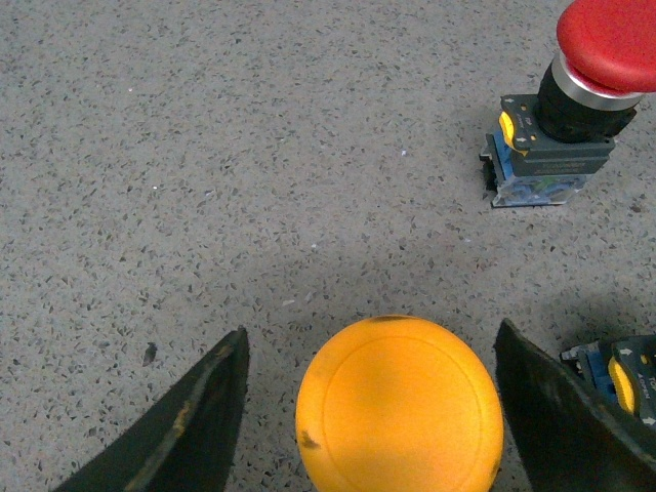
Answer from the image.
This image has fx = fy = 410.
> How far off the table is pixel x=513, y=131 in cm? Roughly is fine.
3 cm
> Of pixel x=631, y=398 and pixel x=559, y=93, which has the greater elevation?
pixel x=559, y=93
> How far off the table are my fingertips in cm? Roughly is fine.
6 cm
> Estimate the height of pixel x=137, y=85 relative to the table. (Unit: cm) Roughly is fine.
0 cm
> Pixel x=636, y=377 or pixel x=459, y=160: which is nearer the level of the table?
pixel x=459, y=160
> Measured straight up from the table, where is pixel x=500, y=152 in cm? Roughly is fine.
2 cm
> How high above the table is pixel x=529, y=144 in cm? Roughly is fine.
4 cm
